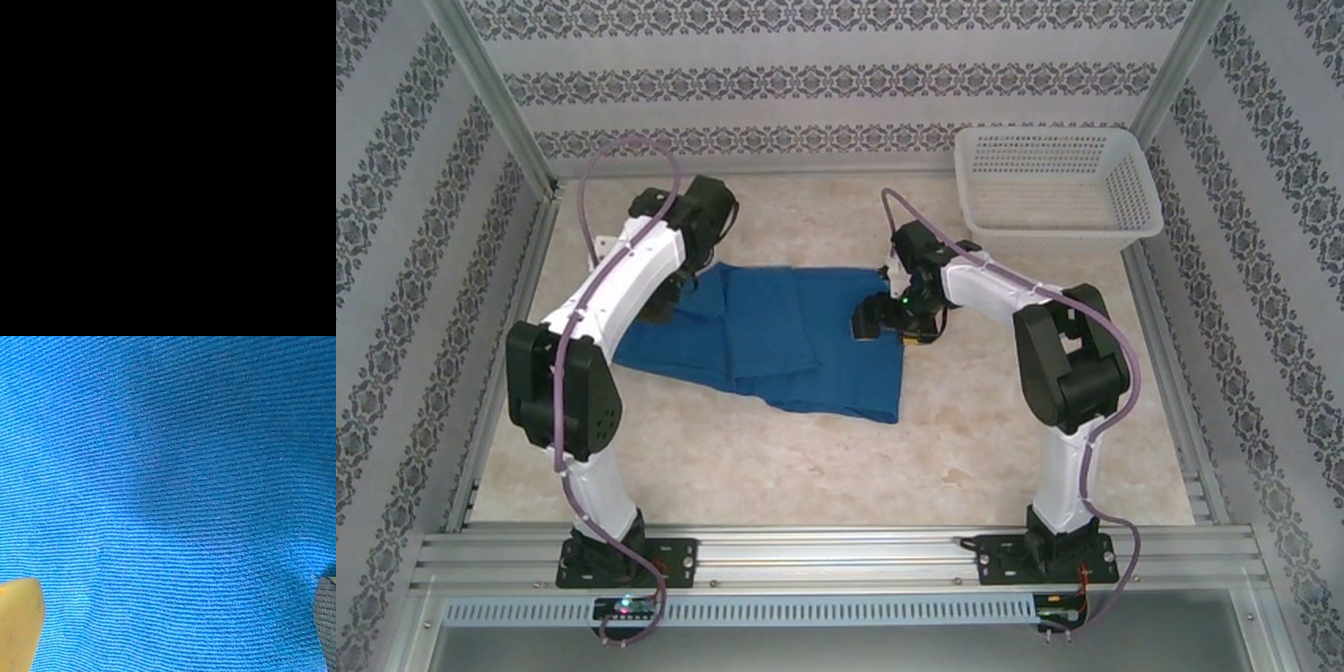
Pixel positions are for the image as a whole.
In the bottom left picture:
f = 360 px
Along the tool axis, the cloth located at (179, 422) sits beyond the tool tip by 2.5 cm.
